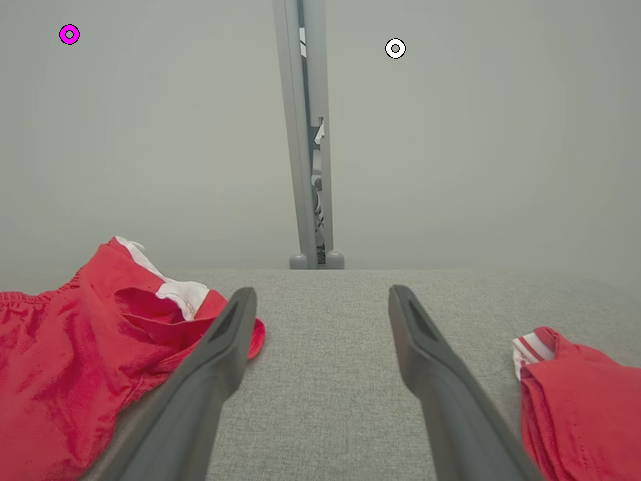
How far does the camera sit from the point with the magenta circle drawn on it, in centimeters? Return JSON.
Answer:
{"result_cm": 54.3}
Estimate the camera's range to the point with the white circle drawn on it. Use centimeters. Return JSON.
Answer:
{"result_cm": 52.9}
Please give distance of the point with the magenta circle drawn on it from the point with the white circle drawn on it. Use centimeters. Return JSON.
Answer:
{"result_cm": 52.8}
